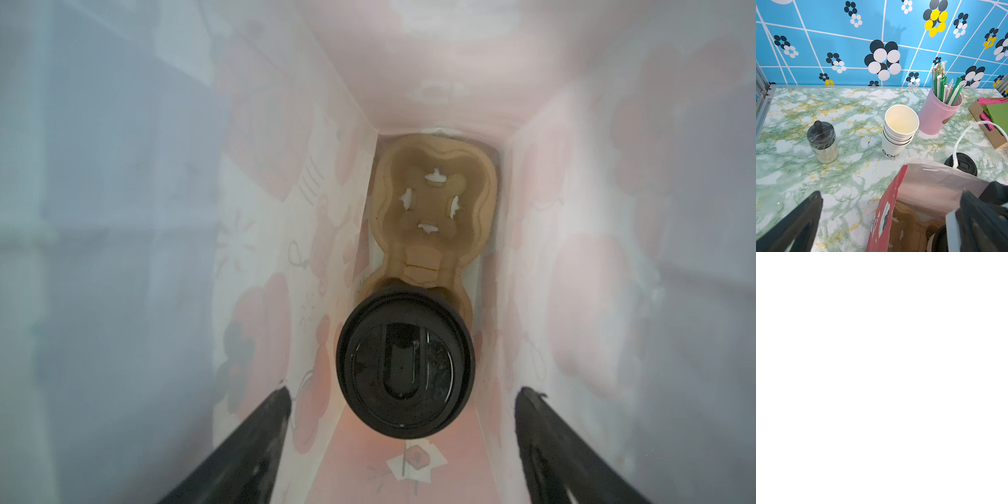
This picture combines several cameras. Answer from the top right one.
which way to nudge the arm for the lid at x=940, y=239, left or right
Use a full sentence.
Answer:
Relative to the end effector, the lid at x=940, y=239 falls on the right.
how far forward along the gripper's axis is the lid at x=940, y=239 relative to the finger tips
Use a full sentence.
Answer:
The fingertips would draw even with the lid at x=940, y=239 after a forward move of 7.0 cm.
